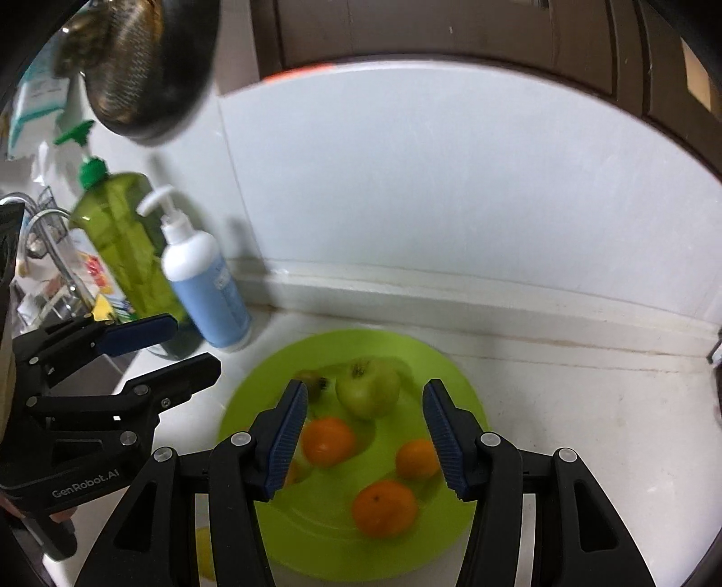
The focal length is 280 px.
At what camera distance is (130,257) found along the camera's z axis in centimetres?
18.8

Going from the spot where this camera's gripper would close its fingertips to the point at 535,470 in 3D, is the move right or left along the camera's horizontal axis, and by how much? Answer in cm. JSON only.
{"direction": "right", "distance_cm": 4.8}

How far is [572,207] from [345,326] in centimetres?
25.6

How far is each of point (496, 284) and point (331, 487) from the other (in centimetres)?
23.2

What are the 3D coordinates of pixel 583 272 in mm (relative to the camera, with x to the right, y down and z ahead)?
(214, -37, 208)

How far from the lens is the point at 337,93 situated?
0.524 ft

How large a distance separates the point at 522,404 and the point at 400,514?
152 millimetres

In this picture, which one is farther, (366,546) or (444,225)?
(444,225)

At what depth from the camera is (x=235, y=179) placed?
0.231m

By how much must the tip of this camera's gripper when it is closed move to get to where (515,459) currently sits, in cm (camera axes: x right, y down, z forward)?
(4.0, 0.4, -6.9)

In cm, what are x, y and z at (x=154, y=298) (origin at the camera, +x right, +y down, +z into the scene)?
(-21.5, -1.3, 22.5)

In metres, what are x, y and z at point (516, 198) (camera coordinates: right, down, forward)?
(0.121, -0.089, 0.186)

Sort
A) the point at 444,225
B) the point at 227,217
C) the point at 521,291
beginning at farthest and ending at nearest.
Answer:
1. the point at 227,217
2. the point at 521,291
3. the point at 444,225

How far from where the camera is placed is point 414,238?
0.786 ft

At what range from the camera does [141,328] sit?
0.434 ft

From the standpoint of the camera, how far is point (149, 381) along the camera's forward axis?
0.297 feet

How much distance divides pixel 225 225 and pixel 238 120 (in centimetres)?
12.4

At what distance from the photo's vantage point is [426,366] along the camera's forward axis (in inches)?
9.39

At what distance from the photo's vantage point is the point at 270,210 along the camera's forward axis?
251mm

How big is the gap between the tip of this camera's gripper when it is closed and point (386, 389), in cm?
8.0

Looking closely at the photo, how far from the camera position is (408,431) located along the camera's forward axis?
20.9 cm

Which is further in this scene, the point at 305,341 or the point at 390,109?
the point at 305,341

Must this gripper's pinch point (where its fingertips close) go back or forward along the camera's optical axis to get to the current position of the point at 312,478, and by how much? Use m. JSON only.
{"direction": "forward", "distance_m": 0.056}

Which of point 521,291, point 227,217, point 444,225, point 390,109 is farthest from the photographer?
point 227,217

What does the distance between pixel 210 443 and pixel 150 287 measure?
16.3cm

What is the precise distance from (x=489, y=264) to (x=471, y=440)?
201 millimetres
